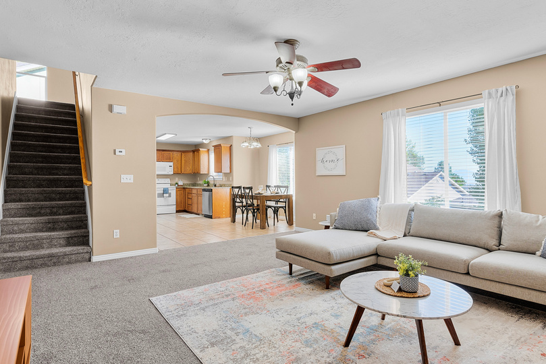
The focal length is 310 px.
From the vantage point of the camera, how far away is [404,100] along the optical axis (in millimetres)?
4657

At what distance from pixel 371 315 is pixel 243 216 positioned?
692 cm

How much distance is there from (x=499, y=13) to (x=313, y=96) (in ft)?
8.97

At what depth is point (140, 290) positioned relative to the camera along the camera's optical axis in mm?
3303

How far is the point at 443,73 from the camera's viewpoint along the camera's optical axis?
12.8 ft

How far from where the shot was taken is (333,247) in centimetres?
318

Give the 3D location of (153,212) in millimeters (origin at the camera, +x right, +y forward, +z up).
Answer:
(-1867, 5020, -481)

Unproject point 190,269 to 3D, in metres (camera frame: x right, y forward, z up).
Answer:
(-1.03, 4.00, -1.10)

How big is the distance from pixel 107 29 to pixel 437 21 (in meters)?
2.88

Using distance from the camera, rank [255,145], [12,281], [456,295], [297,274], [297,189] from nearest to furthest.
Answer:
[12,281] < [456,295] < [297,274] < [297,189] < [255,145]

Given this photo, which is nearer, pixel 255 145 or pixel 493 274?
pixel 493 274

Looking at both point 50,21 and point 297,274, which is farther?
point 297,274

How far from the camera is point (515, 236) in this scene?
2.95 m

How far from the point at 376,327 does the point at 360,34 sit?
8.29 ft

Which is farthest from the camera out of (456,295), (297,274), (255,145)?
(255,145)

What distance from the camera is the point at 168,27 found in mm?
2764

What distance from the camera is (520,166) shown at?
346cm

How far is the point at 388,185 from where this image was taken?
15.5 ft

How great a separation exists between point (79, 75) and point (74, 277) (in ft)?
13.3

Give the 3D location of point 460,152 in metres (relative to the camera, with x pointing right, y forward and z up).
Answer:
(2.49, 4.04, 0.40)

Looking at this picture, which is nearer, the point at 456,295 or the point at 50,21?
the point at 456,295

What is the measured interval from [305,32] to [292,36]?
0.14 metres

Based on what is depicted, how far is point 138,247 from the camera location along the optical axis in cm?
489
